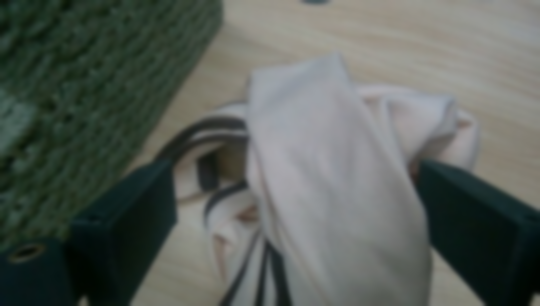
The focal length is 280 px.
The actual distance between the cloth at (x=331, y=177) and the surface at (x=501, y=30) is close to 0.25 m.
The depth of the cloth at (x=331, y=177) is 0.10 m.
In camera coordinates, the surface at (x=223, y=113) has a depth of 0.15 m.
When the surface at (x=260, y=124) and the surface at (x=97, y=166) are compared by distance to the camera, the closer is the surface at (x=260, y=124).
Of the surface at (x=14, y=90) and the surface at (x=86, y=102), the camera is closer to the surface at (x=14, y=90).
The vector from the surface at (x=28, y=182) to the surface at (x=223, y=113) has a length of 0.09 m.
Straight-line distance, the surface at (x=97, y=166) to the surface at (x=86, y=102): 0.04 m.
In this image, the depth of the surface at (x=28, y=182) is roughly 0.12 m.
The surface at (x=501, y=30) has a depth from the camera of 0.24 m.
